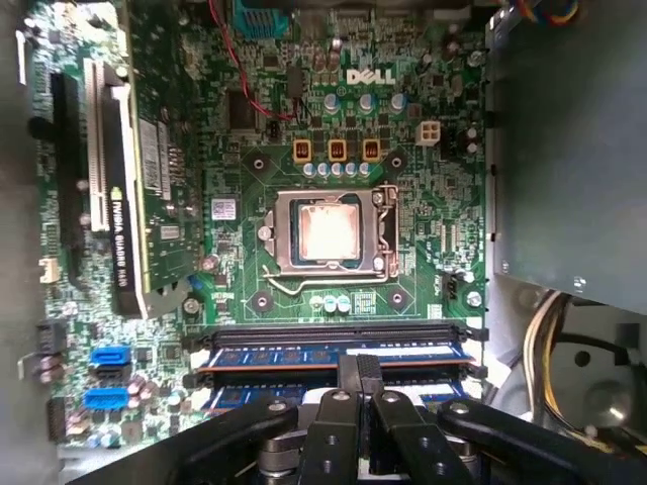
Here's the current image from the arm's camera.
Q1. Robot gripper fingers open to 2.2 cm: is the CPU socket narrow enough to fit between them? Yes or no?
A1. no

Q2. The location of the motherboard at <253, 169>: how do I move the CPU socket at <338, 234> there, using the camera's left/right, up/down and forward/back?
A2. 4.6 cm to the left, 3.6 cm up, 0.2 cm forward

